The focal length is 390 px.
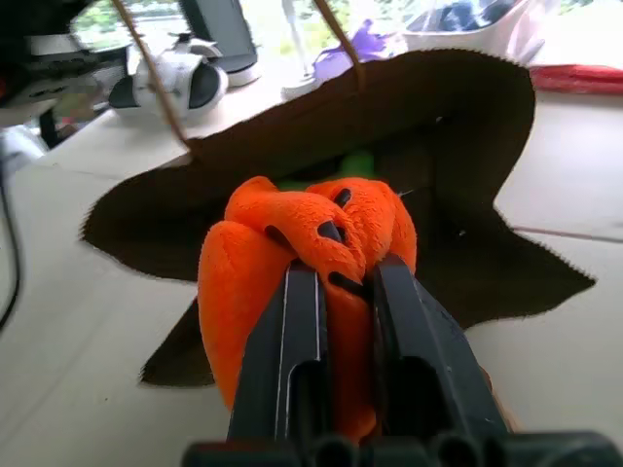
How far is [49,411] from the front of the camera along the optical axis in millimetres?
290

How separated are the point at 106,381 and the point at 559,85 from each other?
1.656 feet

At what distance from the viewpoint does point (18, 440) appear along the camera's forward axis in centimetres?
28.0

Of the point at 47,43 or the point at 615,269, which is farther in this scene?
the point at 615,269

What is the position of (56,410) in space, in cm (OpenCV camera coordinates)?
(-18.9, 13.3, 28.9)

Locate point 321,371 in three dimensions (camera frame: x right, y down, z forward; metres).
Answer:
(0.003, 0.022, 0.062)

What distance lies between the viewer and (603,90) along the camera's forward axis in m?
0.372

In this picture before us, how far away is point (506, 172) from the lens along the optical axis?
0.174m

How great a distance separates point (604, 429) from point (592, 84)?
0.333m

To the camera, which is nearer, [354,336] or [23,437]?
[354,336]

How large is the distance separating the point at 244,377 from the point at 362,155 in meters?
0.137

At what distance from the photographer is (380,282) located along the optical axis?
0.252ft

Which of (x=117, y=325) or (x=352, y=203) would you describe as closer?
(x=352, y=203)

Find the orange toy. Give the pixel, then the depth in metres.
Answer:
(301,243), 0.090 metres

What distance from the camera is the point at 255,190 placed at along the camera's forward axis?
0.127 m

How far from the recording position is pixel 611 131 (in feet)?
1.102

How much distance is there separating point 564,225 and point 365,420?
0.270 metres

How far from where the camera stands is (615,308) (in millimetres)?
224
